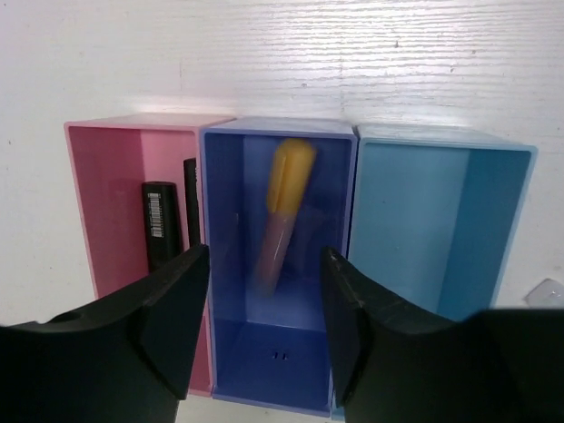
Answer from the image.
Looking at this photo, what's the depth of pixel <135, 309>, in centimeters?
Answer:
About 8.0 cm.
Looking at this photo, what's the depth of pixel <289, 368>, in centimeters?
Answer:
About 24.1 cm.
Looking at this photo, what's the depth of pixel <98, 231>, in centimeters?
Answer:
About 21.0 cm.
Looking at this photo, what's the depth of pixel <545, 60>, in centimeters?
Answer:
About 20.0 cm.
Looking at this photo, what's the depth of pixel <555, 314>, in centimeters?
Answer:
About 3.4 cm.
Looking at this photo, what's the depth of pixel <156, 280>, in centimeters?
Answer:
About 10.2 cm.
